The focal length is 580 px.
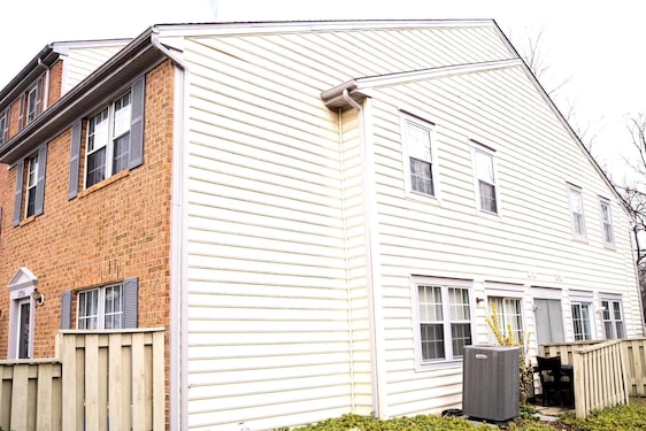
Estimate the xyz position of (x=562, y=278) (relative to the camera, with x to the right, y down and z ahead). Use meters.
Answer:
(5.87, 1.55, 14.05)

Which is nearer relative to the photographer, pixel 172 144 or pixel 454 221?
pixel 172 144

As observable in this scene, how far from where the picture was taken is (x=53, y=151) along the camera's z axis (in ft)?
35.8

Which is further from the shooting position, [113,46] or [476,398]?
[113,46]

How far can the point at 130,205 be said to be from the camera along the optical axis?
8.20 m

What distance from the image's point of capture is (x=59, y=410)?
5852 mm

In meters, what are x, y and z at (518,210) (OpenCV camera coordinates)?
(4.47, -0.10, 13.11)

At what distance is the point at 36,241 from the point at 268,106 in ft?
18.3

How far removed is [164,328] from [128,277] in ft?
4.52

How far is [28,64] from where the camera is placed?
47.5 feet

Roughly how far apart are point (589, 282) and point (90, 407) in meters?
13.3

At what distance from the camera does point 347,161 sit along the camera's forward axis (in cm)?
975

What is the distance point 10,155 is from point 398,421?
9.74 m

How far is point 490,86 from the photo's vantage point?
13535mm

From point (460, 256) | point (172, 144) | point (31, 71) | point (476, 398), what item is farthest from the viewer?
point (31, 71)

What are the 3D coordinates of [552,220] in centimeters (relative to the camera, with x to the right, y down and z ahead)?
(574, 12, 1437)

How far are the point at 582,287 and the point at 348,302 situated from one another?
27.6 feet

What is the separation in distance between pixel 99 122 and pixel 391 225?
16.8ft

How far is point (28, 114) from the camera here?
15.0 metres

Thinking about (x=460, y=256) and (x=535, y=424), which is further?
(x=460, y=256)

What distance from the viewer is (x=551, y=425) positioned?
28.9 ft

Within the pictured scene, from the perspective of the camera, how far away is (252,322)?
7.86 metres

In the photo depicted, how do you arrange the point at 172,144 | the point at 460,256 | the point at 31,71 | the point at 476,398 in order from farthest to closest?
the point at 31,71, the point at 460,256, the point at 476,398, the point at 172,144
